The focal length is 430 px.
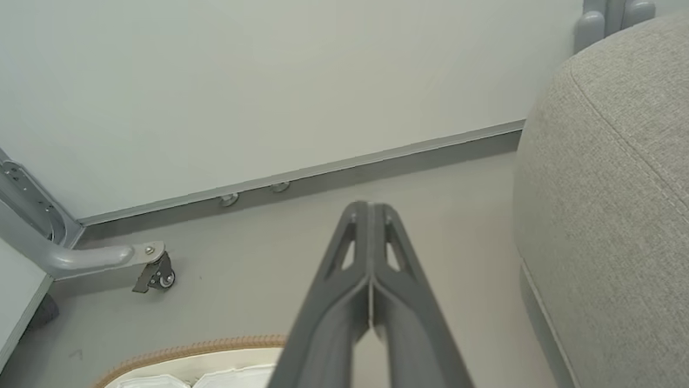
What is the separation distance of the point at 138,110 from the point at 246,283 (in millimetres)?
331

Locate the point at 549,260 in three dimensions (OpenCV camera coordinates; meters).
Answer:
(0.176, 0.057, 0.363)

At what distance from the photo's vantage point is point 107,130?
27.95 inches

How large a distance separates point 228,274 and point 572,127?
60.0 centimetres

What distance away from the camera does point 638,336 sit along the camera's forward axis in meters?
0.24

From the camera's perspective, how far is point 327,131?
0.72 metres

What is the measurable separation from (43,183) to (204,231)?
0.30m

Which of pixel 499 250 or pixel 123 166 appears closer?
pixel 499 250

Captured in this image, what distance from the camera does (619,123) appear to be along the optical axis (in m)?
0.28

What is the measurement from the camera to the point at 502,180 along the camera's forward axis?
28.27 inches

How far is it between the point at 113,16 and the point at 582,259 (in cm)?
63.8

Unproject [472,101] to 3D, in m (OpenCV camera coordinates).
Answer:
(0.207, -0.149, 0.678)

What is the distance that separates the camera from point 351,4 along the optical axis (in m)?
0.58

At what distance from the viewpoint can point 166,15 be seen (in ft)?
1.92

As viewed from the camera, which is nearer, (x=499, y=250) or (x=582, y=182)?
(x=582, y=182)

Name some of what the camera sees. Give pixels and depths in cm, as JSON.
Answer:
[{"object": "basket", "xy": [182, 356], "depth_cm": 47.4}]

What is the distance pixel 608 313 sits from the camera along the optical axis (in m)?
0.27

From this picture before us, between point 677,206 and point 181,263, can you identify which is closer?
point 677,206
